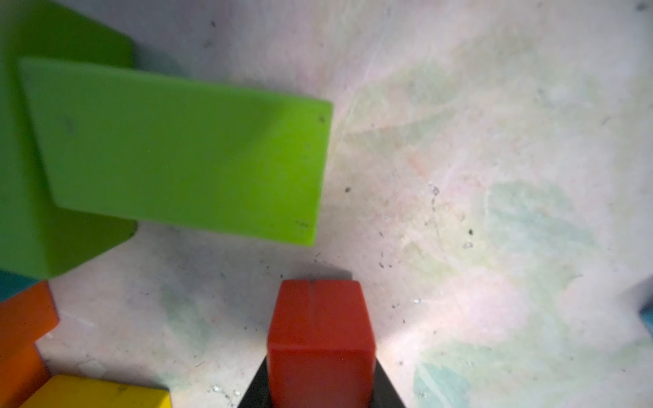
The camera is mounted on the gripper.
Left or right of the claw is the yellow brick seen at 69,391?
I'd say left.
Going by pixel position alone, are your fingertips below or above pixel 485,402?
In the photo, the fingertips are above pixel 485,402.
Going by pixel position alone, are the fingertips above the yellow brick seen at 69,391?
Yes.
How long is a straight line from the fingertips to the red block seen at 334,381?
3.2 cm away.
